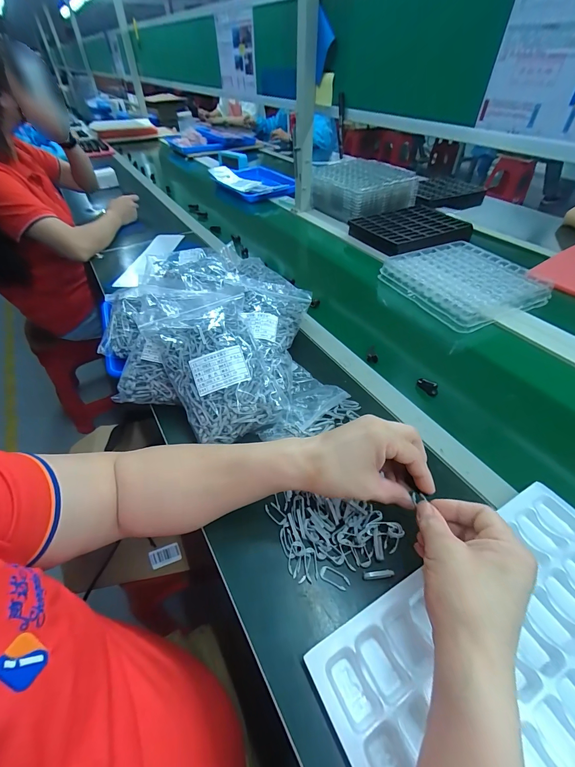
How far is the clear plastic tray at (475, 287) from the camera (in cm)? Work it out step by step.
Edges: (378, 276), (551, 294)
Actual span ≈ 38.8 cm
Span in pixels = sqrt((551 - 378)^2 + (294 - 276)^2) = 174 px
Focal length ≈ 320 px
Distance from the camera = focal length * actual span / span in pixels = 320 * 38.8 / 174 = 71.4 cm
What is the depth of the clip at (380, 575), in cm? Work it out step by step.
Edges: (362, 577), (394, 573)
Actual span ≈ 3.3 cm
Span in pixels = sqrt((394 - 362)^2 + (577 - 573)^2) = 32 px
Distance from the camera = focal length * actual span / span in pixels = 320 * 3.3 / 32 = 33.0 cm
